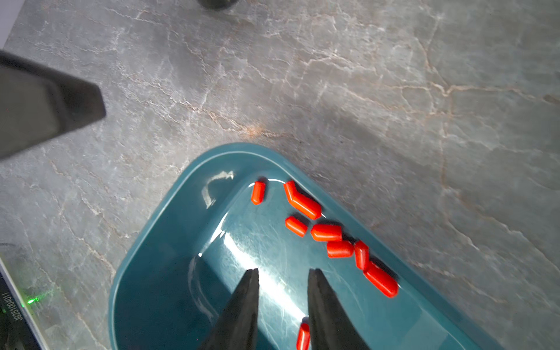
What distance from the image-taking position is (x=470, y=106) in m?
0.138

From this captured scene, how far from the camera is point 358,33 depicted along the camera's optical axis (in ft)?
0.523

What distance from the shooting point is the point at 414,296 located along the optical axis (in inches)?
5.34

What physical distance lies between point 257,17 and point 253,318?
21.6 cm

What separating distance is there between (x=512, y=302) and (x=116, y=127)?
0.374 m

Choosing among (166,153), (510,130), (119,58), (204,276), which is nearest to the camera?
(510,130)

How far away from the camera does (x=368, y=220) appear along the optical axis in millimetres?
151

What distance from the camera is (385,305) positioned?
0.141 meters

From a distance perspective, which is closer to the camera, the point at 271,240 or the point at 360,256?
the point at 360,256

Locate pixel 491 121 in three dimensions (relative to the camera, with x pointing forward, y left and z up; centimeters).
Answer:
(13.5, -14.5, 3.2)

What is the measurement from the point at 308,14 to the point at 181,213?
183 millimetres

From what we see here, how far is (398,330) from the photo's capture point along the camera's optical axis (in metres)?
0.138

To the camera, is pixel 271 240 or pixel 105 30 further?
pixel 105 30

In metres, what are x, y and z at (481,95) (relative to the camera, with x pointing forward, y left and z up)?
(0.137, -0.141, 0.049)

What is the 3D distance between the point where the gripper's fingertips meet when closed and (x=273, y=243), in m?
0.069

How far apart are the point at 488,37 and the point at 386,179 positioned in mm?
114

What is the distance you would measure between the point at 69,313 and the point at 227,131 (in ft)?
0.906

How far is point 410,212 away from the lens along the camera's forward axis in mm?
145

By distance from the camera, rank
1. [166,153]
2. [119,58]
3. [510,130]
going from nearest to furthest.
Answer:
[510,130] < [166,153] < [119,58]

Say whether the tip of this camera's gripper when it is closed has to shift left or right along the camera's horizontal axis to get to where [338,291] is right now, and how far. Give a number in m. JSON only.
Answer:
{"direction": "right", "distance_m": 0.043}

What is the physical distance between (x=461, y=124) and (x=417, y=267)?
0.328 feet

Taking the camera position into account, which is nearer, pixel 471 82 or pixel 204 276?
pixel 471 82

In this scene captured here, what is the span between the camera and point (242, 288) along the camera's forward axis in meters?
0.084

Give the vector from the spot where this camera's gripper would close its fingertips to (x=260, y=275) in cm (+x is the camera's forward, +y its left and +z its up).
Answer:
(7.1, 1.7, -3.1)

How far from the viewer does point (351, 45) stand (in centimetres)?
16.0

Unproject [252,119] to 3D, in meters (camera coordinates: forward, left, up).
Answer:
(0.179, 0.026, 0.044)

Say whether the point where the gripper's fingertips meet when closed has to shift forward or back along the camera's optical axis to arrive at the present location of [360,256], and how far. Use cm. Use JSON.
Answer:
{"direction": "forward", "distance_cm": 4.4}
